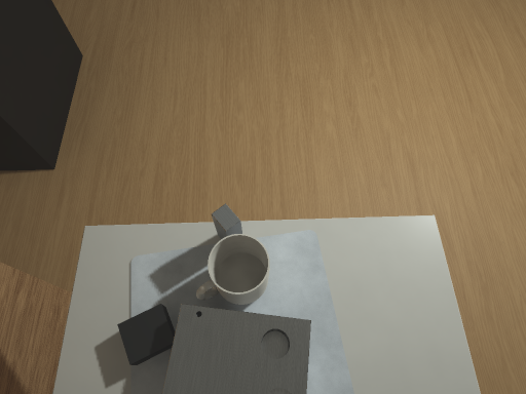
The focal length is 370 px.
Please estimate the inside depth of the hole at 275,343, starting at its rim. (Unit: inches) 1
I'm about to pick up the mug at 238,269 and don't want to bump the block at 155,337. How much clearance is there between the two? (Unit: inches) 2
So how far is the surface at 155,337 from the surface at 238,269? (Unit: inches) 6
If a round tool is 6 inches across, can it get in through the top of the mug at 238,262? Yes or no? no
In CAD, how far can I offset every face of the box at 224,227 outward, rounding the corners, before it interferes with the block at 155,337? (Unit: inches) 5
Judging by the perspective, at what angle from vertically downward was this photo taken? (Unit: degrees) 26
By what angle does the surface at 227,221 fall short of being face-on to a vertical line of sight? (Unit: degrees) 1
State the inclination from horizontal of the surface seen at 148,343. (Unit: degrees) 0
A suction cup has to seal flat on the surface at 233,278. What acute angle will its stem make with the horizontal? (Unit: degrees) 90
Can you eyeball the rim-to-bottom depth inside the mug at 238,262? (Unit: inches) 3
